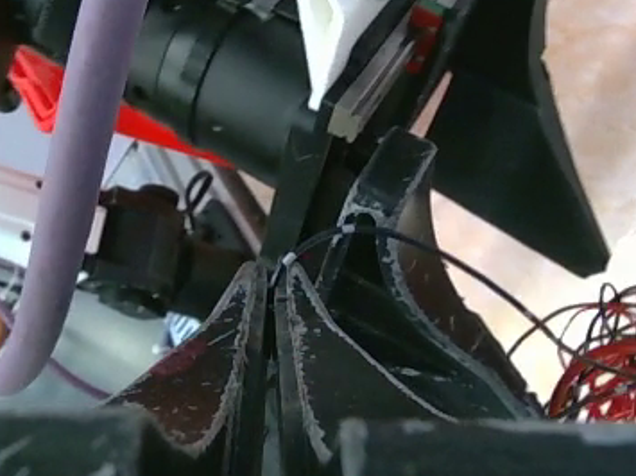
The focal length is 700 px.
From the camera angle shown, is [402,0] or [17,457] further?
[402,0]

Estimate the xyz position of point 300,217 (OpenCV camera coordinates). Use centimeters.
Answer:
(-0.5, -0.6, 18.6)

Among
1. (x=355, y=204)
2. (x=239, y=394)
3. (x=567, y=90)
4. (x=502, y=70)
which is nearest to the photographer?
(x=239, y=394)

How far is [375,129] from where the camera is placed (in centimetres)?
19.0

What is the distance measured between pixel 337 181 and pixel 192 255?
0.37 m

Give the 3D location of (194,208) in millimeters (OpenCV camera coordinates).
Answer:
(-118, -29, 668)

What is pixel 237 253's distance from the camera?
1.898 feet

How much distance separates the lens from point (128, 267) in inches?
18.84

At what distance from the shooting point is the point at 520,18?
0.657 feet

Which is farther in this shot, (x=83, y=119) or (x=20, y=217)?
(x=20, y=217)

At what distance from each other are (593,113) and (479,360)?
0.27 m

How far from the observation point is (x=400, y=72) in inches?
7.09

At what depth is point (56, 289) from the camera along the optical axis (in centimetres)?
12.9

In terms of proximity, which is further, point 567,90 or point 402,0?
point 567,90

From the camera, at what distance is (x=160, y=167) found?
0.75 metres

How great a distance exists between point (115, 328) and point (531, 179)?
1.831 ft

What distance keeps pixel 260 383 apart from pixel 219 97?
11.9 centimetres

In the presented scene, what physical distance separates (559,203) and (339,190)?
0.312 ft

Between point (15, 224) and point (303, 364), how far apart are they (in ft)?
1.31

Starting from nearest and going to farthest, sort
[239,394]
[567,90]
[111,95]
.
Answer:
1. [239,394]
2. [111,95]
3. [567,90]

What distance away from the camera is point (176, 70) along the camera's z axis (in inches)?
7.51

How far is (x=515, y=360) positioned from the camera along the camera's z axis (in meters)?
0.40

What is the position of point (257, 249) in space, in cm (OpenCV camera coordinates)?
(-5.2, 0.9, 59.5)
